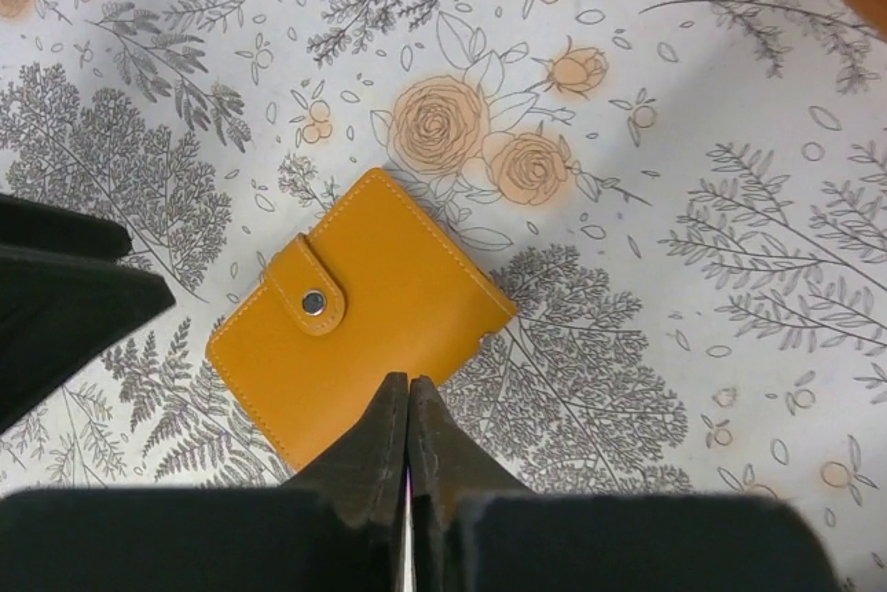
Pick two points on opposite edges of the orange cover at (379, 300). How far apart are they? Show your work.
Physical span: about 10.3 cm
Opposite edges: (252, 417), (448, 238)
Span in the image = sqrt((448 - 252)^2 + (417 - 238)^2) = 265 px
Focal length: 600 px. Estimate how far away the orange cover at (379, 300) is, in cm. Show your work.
Distance = focal length * physical span / span in the image = 600 * 10.3 / 265 = 23.3 cm
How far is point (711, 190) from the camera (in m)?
0.205
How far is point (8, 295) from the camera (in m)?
0.156
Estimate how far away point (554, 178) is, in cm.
22.0
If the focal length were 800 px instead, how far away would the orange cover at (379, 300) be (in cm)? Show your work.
Distance = focal length * physical span / span in the image = 800 * 10.3 / 265 = 31.1 cm
